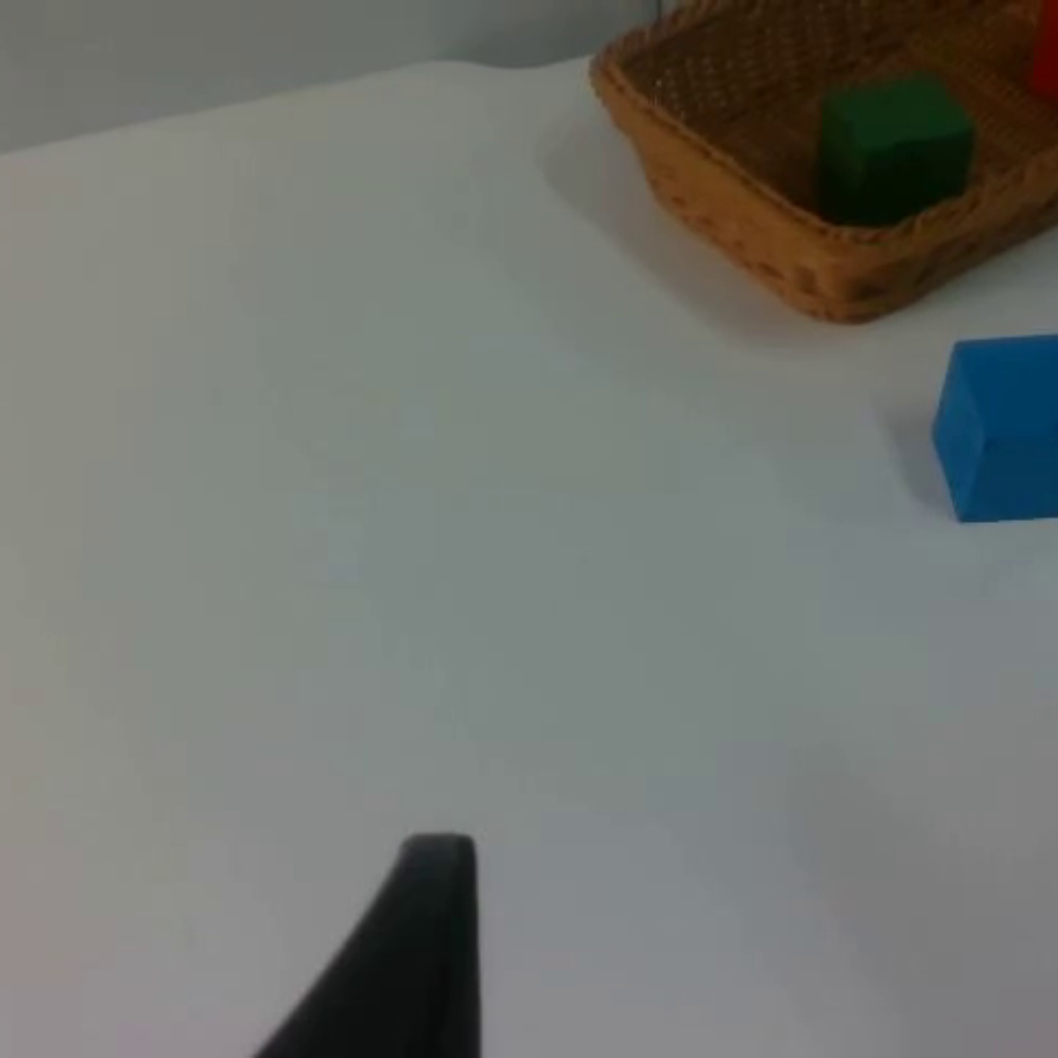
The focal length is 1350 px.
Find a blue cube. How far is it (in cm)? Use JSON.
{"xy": [1030, 419], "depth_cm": 48.0}
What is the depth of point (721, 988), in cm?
40.4
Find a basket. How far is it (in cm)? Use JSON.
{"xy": [713, 89], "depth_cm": 65.8}
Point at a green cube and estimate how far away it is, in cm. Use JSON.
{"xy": [898, 137], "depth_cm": 57.0}
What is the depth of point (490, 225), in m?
0.652
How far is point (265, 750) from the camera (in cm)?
46.7
